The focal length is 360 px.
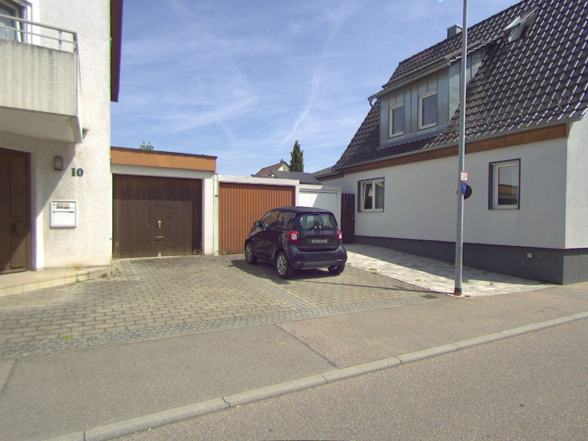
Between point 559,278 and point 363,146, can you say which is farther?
point 363,146

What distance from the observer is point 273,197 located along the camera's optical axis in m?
12.1

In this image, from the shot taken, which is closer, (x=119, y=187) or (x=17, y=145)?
(x=17, y=145)

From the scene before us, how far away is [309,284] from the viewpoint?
7452 millimetres

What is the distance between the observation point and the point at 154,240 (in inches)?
417

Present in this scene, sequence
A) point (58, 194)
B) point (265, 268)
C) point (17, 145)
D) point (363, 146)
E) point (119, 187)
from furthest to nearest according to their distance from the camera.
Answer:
1. point (363, 146)
2. point (119, 187)
3. point (265, 268)
4. point (58, 194)
5. point (17, 145)

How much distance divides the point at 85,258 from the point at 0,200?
5.58ft

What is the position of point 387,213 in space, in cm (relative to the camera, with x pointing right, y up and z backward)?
(369, 27, -1417)

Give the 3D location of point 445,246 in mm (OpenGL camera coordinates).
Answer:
(5054, -830, -11880)

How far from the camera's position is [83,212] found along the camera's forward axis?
24.4 feet

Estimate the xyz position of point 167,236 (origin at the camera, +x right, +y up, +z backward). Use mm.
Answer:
(-3686, -454, -10727)

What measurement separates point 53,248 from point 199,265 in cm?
292

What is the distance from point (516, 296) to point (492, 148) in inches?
193

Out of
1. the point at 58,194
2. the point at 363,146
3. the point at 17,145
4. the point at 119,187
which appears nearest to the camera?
the point at 17,145

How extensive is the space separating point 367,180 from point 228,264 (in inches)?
344

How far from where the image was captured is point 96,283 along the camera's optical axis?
6.62m

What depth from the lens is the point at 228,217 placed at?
11415 mm

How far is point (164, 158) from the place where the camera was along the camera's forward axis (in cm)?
1032

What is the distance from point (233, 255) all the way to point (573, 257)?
30.1 feet

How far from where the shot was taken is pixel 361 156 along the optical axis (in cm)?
1538

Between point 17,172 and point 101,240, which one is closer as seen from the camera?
point 17,172

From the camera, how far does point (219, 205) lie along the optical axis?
443 inches

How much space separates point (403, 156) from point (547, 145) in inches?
191
